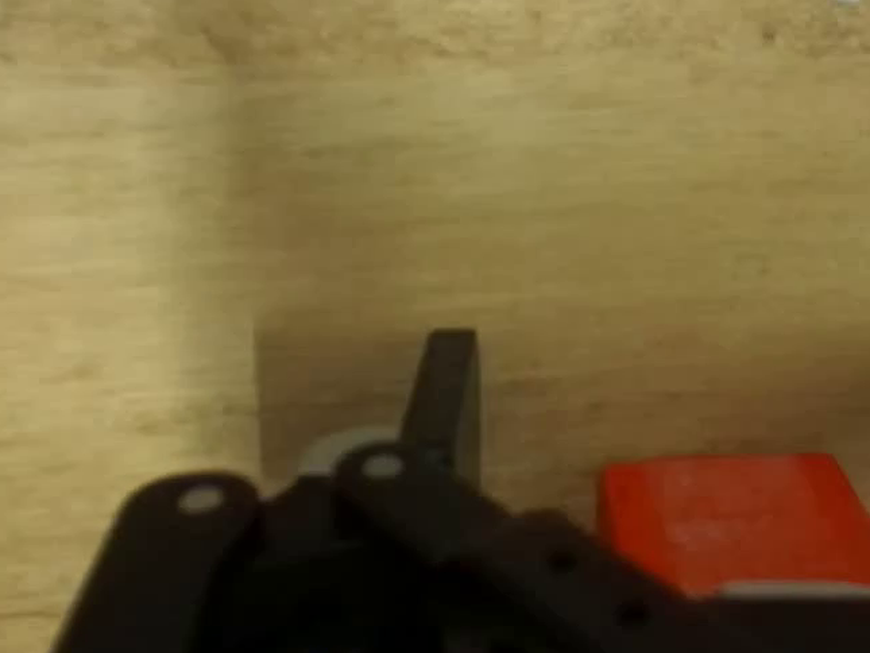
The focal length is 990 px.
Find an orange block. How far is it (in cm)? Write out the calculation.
Location: (738, 514)
Endpoints: (599, 528), (869, 517)
Apparent span = √((869 − 599)² + (528 − 517)²) = 270 px
Actual span ≈ 4.2 cm
Depth = focal length × actual span ÷ apparent span = 990 × 4.2 ÷ 270 = 15.4 cm
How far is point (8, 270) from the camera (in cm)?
15.4
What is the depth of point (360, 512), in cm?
10.6
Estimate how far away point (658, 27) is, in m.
0.159
